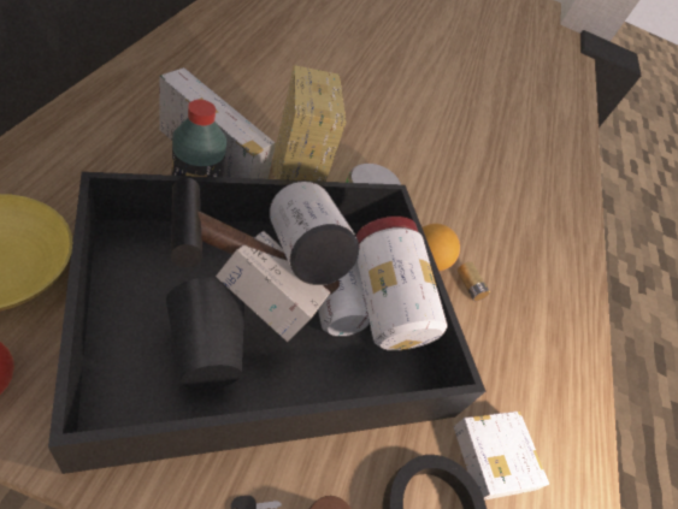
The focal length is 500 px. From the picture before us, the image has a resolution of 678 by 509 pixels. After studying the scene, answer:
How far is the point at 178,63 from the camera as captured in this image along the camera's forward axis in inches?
33.44

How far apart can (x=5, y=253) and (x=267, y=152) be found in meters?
0.316

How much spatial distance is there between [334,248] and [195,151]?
0.208 metres

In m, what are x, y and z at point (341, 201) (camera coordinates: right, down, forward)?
(0.004, -0.072, 0.682)

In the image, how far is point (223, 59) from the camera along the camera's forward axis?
889mm

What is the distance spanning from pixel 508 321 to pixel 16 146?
0.691 m

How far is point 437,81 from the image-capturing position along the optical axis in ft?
3.421

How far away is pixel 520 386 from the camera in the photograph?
0.632m

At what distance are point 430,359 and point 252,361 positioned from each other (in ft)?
0.710

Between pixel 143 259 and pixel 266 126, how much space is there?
1.044 ft

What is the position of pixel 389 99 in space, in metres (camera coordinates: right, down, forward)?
(0.097, -0.296, 0.953)

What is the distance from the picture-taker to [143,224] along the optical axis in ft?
2.066

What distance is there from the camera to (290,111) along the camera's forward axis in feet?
2.046

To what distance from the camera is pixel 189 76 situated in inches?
26.96

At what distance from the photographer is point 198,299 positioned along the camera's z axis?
1.639 feet

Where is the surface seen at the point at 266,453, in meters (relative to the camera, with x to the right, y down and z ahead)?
(-0.071, 0.197, 0.506)

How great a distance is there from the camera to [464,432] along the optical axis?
0.554 metres

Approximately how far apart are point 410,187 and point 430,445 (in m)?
0.410
